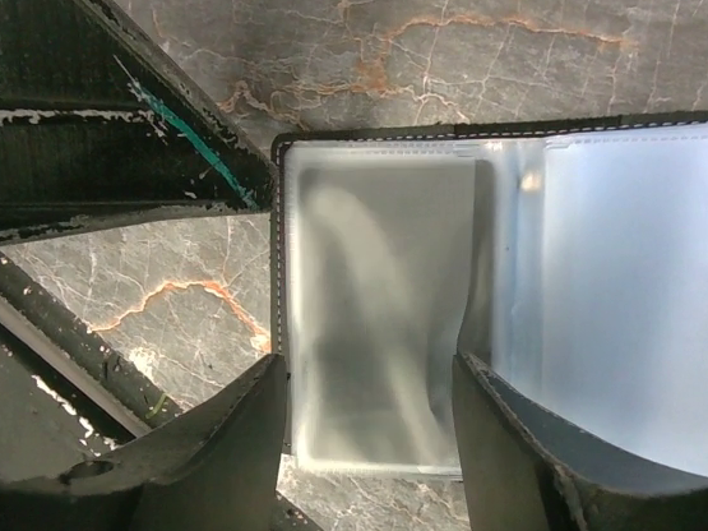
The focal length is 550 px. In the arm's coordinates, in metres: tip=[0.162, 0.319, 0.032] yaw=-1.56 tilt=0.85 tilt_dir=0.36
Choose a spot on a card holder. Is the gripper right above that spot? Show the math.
Card holder: pixel (685, 335)
Spot straight below the gripper: (384, 357)
Gap right in the image ≈ 0.077 m
Gap up in the image ≈ 0.010 m
Image right, in the arm's axes = (cos(yaw), sin(yaw)) = (cos(-1.56), sin(-1.56)) = (0.011, -1.000)
Image up, in the arm's axes = (-sin(yaw), cos(yaw)) = (1.000, 0.011)
Move = gap right × image right + gap up × image up = 0.077 × (0.011, -1.000) + 0.010 × (1.000, 0.011) = (0.011, -0.077) m
Target = tip + move = (0.162, 0.319) + (0.011, -0.077) = (0.173, 0.242) m
Length of the move = √(0.011² + (-0.077)²) = 0.078 m
Lined up (within 0.02 m)? 0.078 ≥ 0.02, so no
